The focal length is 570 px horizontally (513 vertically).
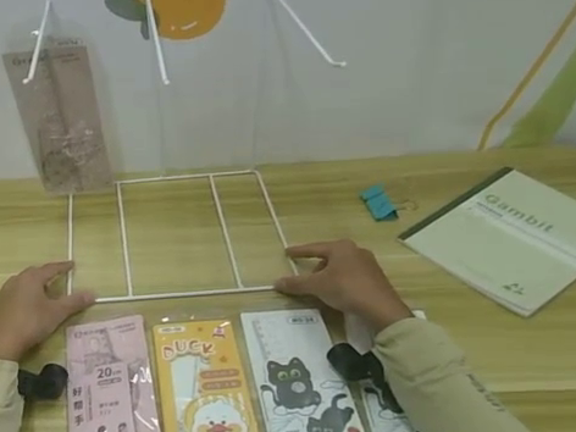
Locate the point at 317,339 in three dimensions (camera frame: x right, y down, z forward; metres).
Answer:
(0.025, 0.135, 0.614)

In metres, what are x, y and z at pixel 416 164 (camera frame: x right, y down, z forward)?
(0.156, -0.075, 0.823)

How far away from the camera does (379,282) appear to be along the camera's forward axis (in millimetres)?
573

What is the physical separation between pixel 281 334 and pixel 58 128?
328 millimetres

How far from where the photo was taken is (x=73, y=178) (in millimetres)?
624

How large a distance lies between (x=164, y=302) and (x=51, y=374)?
0.149m

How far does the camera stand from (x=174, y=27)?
605mm

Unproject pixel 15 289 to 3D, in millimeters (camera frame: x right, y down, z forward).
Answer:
(-265, 85, 530)

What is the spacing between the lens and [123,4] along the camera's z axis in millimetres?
571

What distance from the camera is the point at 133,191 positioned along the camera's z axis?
2.400ft

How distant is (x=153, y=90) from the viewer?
671 mm

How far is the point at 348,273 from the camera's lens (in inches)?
22.49

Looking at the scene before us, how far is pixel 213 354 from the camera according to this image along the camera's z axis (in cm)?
57.9

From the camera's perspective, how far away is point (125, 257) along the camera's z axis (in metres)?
0.655
